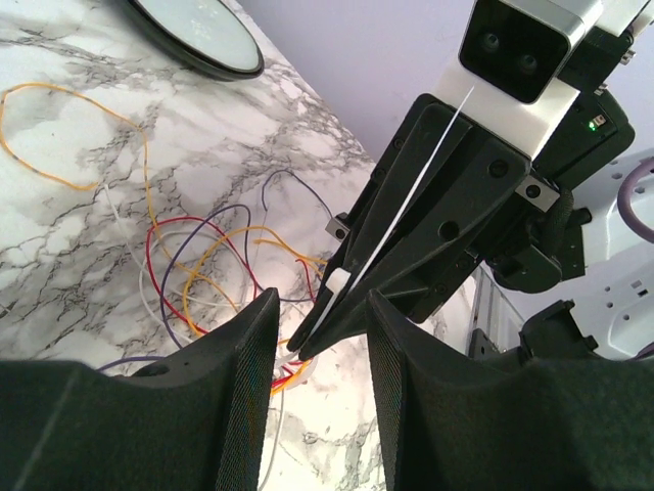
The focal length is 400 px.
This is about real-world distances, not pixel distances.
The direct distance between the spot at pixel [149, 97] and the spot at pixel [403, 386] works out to 39.0 cm.
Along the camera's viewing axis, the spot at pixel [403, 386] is 7.6 cm out.
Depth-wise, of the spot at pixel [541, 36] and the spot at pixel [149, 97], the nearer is the spot at pixel [541, 36].
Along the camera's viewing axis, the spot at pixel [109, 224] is 27.1 cm out.
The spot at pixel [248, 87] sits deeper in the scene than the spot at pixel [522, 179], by 36.8 cm.
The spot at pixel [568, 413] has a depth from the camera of 3.1 cm.
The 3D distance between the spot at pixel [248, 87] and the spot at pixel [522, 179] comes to 45.0 cm.
